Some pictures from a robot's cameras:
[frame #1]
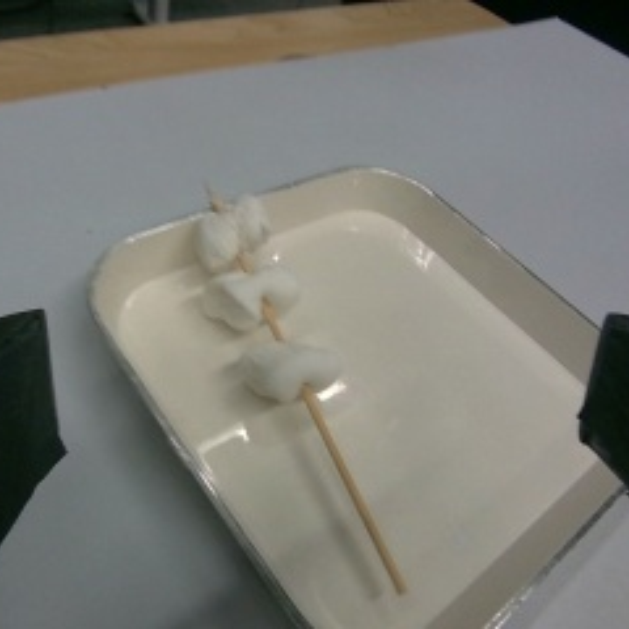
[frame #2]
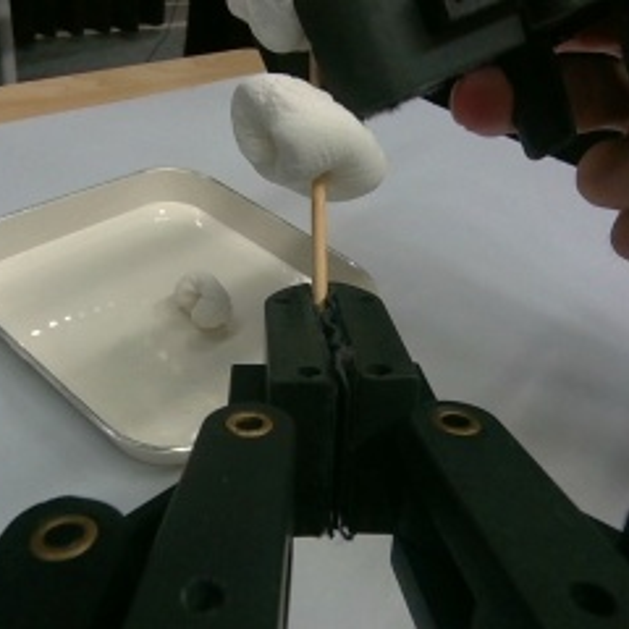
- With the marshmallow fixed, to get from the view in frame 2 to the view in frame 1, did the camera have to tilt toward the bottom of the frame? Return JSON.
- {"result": "no"}
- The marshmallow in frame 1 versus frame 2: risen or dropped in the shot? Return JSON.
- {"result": "dropped"}
